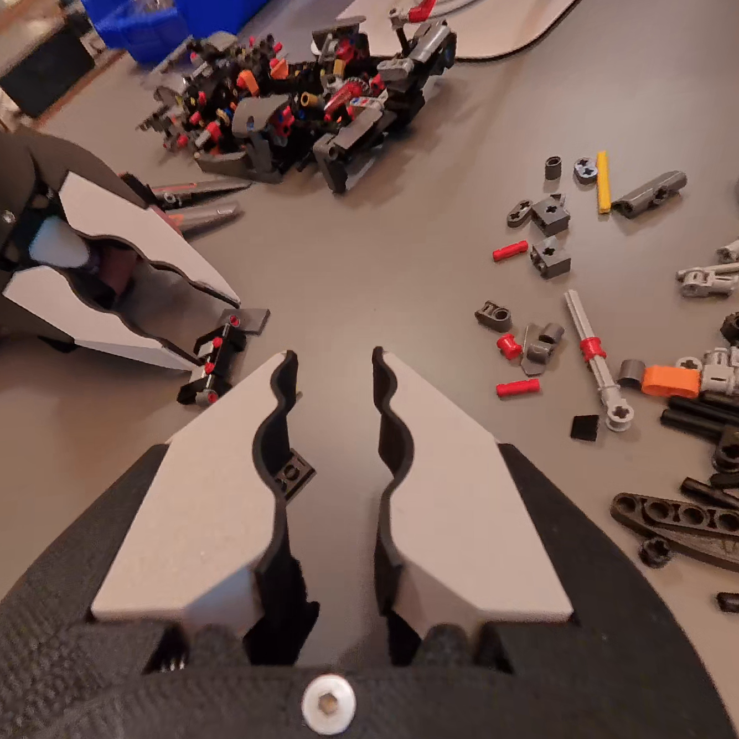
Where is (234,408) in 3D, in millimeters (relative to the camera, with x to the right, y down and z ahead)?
(-32, 10, 100)

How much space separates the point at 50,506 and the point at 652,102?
14.89 inches

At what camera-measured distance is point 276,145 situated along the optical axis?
1.020 feet

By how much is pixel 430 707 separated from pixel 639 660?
3.0 cm

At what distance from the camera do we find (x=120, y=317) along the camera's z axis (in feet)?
0.74

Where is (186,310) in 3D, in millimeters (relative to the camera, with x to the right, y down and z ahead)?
(-119, -36, 280)

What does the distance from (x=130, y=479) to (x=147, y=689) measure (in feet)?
0.14

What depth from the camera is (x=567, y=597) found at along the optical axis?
65 millimetres

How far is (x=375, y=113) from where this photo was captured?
0.894ft

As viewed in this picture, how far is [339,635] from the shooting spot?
0.488ft

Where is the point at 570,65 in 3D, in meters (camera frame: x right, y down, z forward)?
(0.116, -0.177, 0.287)

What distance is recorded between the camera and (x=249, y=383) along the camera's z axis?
0.11 m

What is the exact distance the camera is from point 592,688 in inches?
2.15

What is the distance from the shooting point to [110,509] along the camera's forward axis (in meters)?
0.07

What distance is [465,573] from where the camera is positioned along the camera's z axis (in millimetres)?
68
